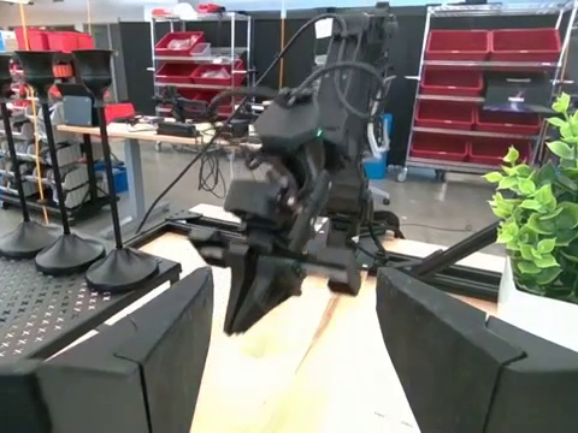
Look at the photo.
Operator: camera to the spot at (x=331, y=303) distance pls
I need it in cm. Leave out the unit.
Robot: 60
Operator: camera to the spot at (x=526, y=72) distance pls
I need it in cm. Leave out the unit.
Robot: 412
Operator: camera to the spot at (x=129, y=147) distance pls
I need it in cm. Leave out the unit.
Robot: 293
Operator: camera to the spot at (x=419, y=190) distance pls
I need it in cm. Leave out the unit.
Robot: 418
